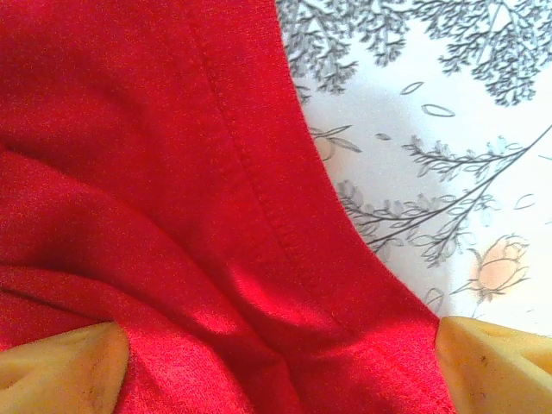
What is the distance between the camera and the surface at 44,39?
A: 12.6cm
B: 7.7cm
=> B: 7.7cm
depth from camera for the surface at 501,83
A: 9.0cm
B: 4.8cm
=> A: 9.0cm
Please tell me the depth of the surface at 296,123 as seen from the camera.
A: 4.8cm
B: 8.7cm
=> B: 8.7cm
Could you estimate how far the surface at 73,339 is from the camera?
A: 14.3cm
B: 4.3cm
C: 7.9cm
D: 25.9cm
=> C: 7.9cm
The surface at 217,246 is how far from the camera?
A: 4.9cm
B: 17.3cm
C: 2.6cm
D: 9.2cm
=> D: 9.2cm
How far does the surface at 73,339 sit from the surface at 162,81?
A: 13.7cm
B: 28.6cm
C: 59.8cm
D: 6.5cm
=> D: 6.5cm
